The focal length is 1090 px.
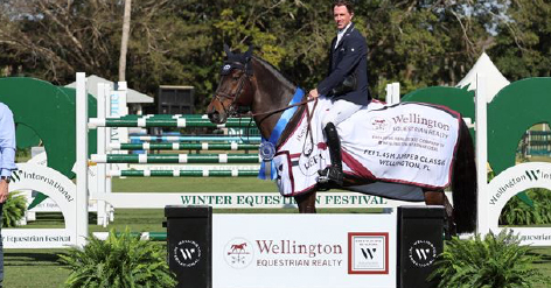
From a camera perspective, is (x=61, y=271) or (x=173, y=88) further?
(x=173, y=88)

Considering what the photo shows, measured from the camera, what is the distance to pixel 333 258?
335 inches

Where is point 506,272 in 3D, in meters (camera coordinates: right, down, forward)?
(1.74, 0.97, 8.26)

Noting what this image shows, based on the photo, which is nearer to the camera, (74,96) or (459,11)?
(74,96)

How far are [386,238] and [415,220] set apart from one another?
26cm

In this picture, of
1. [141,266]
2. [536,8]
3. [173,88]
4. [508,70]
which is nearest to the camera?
[141,266]

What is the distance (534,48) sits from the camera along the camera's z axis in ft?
220

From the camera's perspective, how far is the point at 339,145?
32.0ft

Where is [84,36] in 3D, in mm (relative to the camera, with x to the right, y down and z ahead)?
(-9340, -5256, 53001)

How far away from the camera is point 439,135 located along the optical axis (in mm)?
10203

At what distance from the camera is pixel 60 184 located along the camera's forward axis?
431 inches

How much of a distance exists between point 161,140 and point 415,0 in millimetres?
40976

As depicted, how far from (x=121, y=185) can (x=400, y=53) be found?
1147 inches

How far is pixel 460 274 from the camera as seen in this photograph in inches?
328

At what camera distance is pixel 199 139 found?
11.9 meters

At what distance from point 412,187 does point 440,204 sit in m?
0.31

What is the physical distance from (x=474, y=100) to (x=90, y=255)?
471cm

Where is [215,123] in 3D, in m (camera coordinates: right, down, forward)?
(-0.53, -0.19, 9.64)

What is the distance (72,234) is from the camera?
1084 centimetres

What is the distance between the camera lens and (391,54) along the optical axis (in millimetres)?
52674

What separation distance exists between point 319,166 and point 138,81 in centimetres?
4544

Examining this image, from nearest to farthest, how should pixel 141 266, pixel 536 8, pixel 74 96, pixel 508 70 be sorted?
1. pixel 141 266
2. pixel 74 96
3. pixel 536 8
4. pixel 508 70
